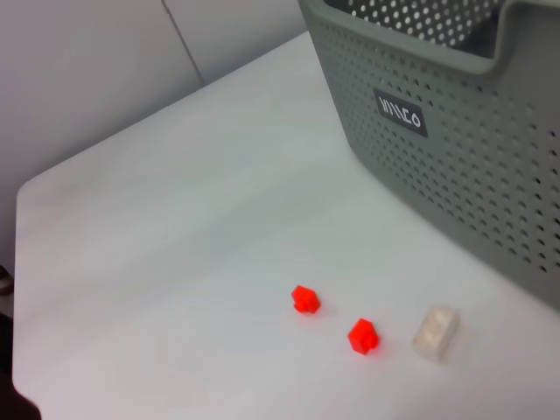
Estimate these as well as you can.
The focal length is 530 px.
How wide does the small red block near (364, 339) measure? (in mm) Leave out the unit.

18

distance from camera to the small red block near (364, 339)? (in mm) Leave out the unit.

330

